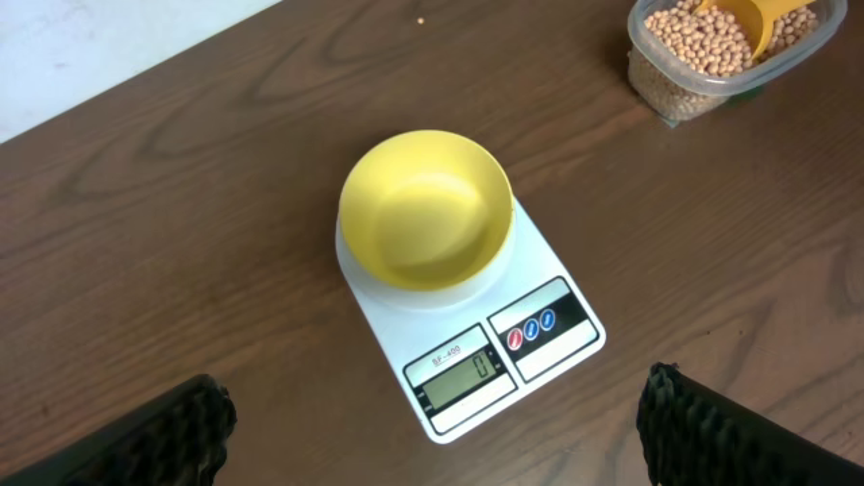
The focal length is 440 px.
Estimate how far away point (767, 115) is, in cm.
39.6
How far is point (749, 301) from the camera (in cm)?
34.1
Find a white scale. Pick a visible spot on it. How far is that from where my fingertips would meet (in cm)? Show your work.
Where the fingertips would meet: at (431, 398), depth ≈ 9.5 cm
White scale: at (478, 344), depth ≈ 32.5 cm
Forward = object depth − fingertip depth = 32.5 − 9.5 = 23.0 cm
Right of the fingertips ≈ 3.3 cm
Down from the fingertips ≈ 4.1 cm
Straight-line distance = √(forward² + right² + down²) = √(23.0² + 3.3² + 4.1²) = 23.6 cm
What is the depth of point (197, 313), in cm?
37.0
